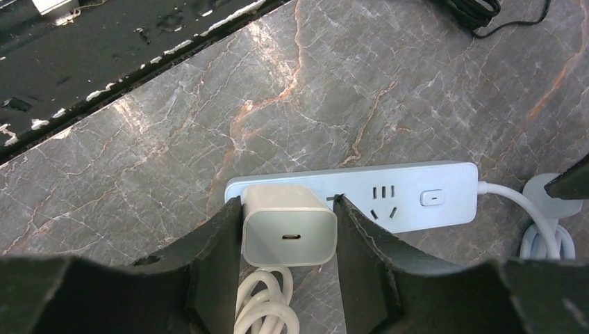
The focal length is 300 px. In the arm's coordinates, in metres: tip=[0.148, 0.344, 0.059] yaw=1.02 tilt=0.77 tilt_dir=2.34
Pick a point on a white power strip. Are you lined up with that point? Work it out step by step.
White power strip: at (414, 196)
Going straight down, the gripper lands at: (289, 201)
Error right in the picture ≈ 0.091 m
Error up in the picture ≈ -0.010 m
Picture right, in the arm's axes = (cos(yaw), sin(yaw)) = (cos(1.02), sin(1.02)) = (0.523, 0.852)
Picture up, in the arm's axes = (-sin(yaw), cos(yaw)) = (-0.852, 0.523)
Move = error right × picture right + error up × picture up = 0.091 × (0.523, 0.852) + (-0.010) × (-0.852, 0.523) = (0.056, 0.072) m
New position = tip + move = (0.148, 0.344) + (0.056, 0.072) = (0.204, 0.416) m
Length of the move = √(0.056² + 0.072²) = 0.091 m
Lined up (within 0.02 m)? 0.091 ≥ 0.02, so no
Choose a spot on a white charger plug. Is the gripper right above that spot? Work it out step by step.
White charger plug: at (289, 222)
Going straight down, the gripper lands at: (289, 201)
Error right in the picture ≈ -0.006 m
Error up in the picture ≈ -0.004 m
Picture right, in the arm's axes = (cos(yaw), sin(yaw)) = (cos(1.02), sin(1.02)) = (0.523, 0.852)
Picture up, in the arm's axes = (-sin(yaw), cos(yaw)) = (-0.852, 0.523)
Move = error right × picture right + error up × picture up = -0.006 × (0.523, 0.852) + (-0.004) × (-0.852, 0.523) = (0.000, -0.007) m
New position = tip + move = (0.148, 0.344) + (0.000, -0.007) = (0.148, 0.337) m
Length of the move = √(0.000² + (-0.007)²) = 0.007 m
Lined up (within 0.02 m)? 0.007 < 0.02, so yes
